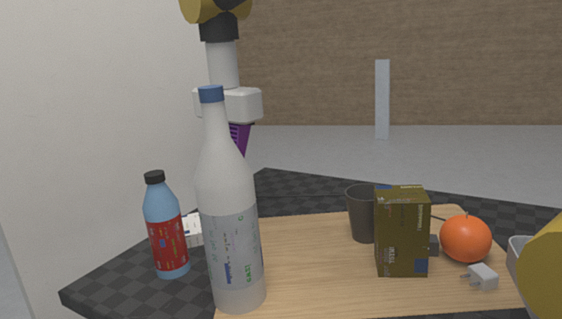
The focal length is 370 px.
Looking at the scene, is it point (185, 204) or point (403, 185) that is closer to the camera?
point (403, 185)

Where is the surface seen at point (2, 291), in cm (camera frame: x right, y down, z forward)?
(-130.5, 61.8, 176.7)

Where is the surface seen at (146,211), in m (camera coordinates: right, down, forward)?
(-0.202, 0.078, 0.561)

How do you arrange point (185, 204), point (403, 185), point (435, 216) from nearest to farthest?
1. point (403, 185)
2. point (435, 216)
3. point (185, 204)

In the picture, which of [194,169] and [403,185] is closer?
[403,185]

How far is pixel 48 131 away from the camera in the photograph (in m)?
0.646

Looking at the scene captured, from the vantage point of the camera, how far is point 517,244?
555mm

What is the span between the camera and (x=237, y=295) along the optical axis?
49.4cm

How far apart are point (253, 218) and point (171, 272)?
203 mm

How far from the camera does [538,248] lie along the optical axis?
0.255 m

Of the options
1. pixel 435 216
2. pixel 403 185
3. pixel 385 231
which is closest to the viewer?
pixel 385 231

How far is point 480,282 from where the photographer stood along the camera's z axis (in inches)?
19.79

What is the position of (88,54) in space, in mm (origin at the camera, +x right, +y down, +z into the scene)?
(-353, -193, 692)

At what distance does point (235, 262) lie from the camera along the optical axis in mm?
478

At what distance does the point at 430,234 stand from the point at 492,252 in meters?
0.096

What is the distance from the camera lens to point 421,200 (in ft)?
1.665

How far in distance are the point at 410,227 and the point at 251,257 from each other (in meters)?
0.225

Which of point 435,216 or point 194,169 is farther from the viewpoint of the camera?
point 194,169

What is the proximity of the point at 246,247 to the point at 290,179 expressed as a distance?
475 mm

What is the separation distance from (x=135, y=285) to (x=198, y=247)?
125 mm

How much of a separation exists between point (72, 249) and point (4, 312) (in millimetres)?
1309

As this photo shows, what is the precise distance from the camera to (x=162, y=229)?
566mm

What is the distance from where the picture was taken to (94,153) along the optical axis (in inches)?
28.38
